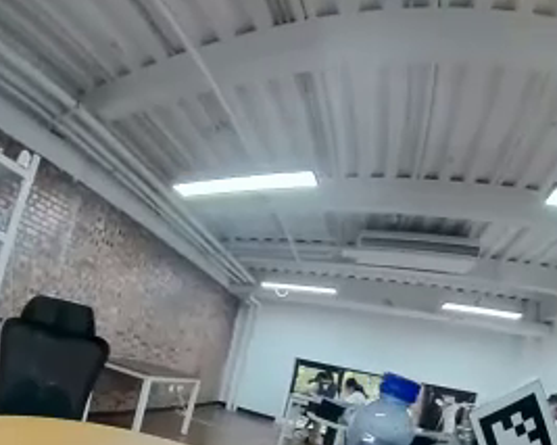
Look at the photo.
Camera-to-spot at pixel (199,397) range? ~4.75 m
how about the spot at pixel (247,168), is it farther than 1.7 m from the camera yep
Estimate the camera's range to the spot at pixel (126,182). ~2.78 m
The spot at pixel (38,339) or the spot at pixel (155,218), farther from camera? the spot at pixel (155,218)
I'd like the distance from the camera to the spot at pixel (134,276). ~3.17 m
